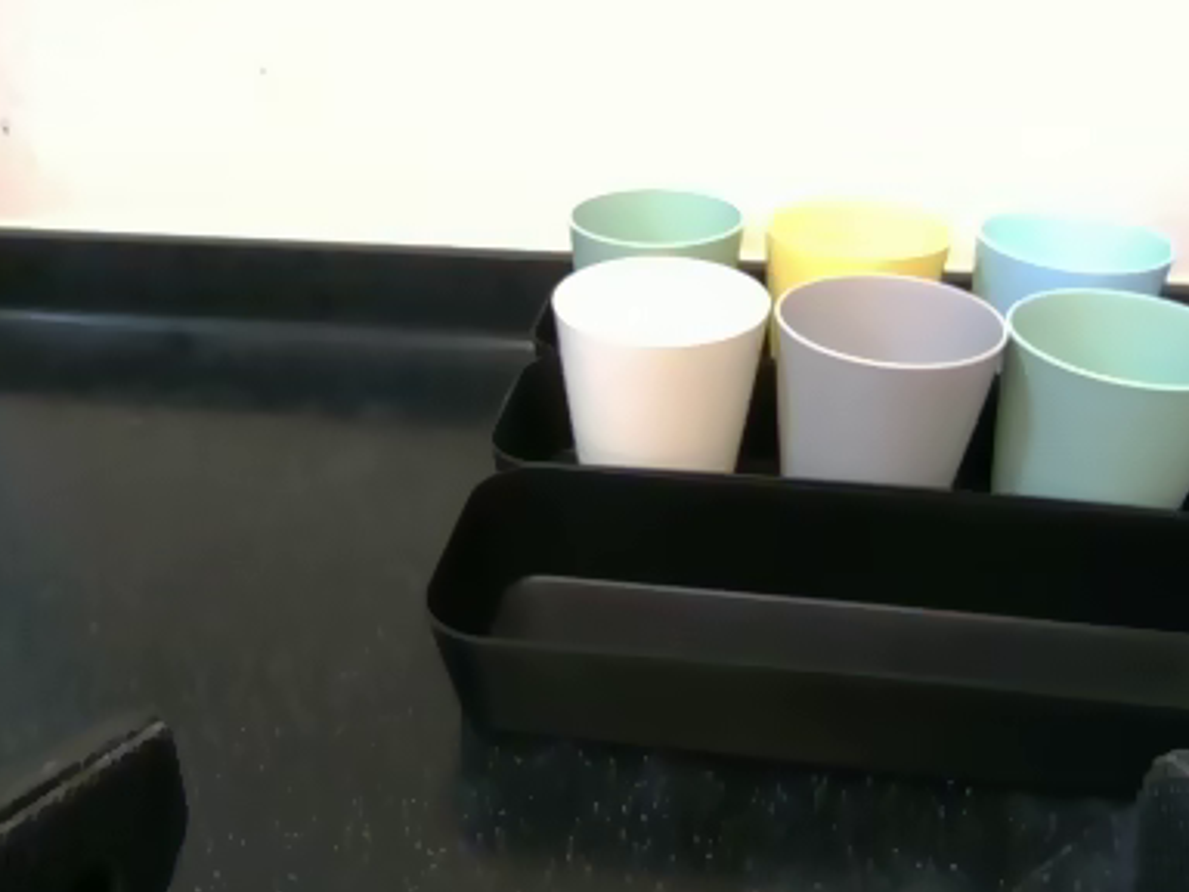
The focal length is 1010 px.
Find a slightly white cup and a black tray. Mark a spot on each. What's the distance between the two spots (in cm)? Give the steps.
Slightly white cup: pixel (657, 388), depth ≈ 33.4 cm
Black tray: pixel (1020, 642), depth ≈ 32.8 cm
Offset in the image plane ≈ 14.5 cm
Depth offset = 33.4 - 32.8 = 0.6 cm
Distance = √(offset in the image plane² + depth offset²) = √(14.5² + 0.6²) = 14.5 cm
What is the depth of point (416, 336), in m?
0.533
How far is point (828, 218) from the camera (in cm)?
42.6
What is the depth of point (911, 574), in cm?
33.4
